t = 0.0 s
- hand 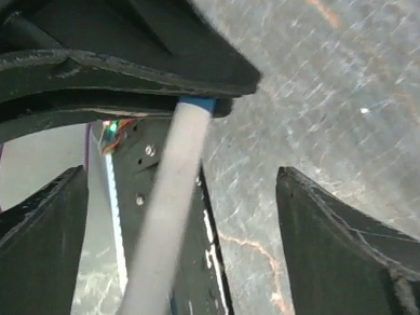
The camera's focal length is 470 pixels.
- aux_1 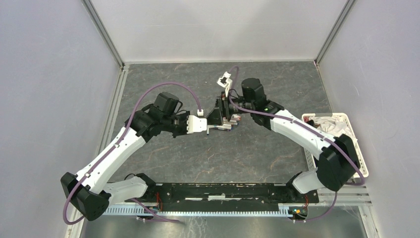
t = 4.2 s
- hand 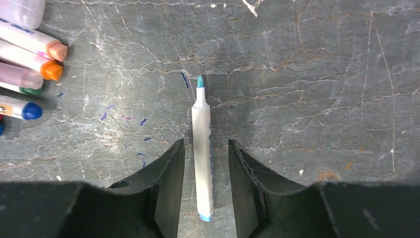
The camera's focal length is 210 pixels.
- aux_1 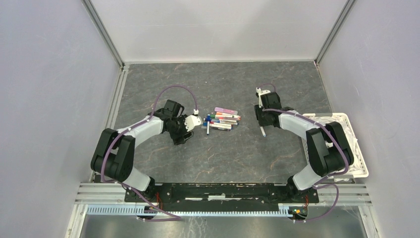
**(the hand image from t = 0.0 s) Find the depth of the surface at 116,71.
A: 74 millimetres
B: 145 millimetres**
B

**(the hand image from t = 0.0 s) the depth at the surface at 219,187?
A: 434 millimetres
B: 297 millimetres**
A

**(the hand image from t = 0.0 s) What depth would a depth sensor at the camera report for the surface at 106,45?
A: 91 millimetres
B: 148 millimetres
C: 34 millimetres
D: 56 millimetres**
B

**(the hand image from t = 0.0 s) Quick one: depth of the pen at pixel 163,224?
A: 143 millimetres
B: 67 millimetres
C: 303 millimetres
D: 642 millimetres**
A

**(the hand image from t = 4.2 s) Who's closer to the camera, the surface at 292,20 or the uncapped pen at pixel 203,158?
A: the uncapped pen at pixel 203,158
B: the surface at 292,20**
B

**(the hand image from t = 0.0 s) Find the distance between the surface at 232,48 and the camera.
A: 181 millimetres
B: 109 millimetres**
A

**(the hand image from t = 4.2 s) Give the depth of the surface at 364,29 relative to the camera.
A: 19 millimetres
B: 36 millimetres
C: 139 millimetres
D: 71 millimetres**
C

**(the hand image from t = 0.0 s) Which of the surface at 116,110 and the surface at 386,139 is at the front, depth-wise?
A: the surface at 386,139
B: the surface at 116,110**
B

